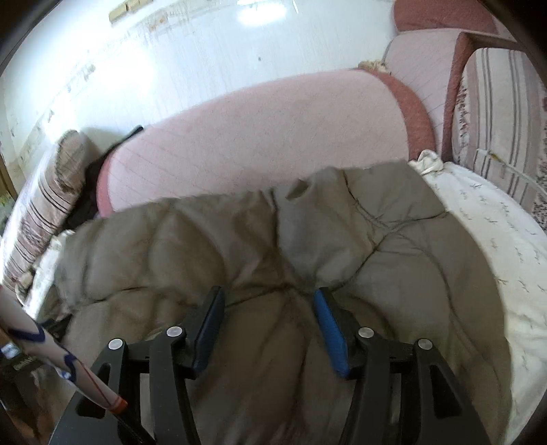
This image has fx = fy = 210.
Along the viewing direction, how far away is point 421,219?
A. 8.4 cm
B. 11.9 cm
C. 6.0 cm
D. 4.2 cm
B
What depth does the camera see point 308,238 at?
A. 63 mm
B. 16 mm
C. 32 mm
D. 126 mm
D
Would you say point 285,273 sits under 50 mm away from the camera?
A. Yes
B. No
B
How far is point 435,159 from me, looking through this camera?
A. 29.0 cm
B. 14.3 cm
A
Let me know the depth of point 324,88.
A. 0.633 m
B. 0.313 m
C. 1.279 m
B
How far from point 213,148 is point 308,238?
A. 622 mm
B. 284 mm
B
